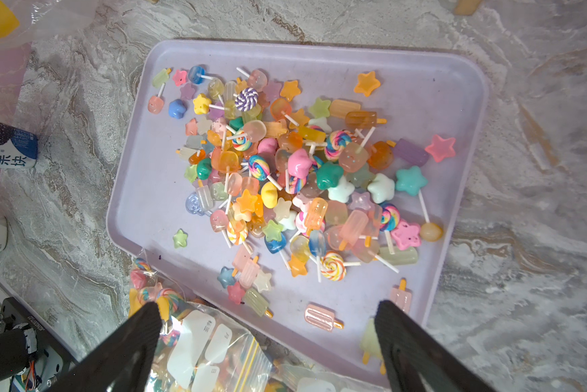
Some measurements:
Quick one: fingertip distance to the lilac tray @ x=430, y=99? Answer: It's 21.2 centimeters.
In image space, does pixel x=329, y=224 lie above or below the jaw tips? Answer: In the shot, pixel x=329, y=224 is above the jaw tips.
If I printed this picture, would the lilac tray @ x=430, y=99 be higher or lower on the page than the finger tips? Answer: The lilac tray @ x=430, y=99 is higher in the picture.
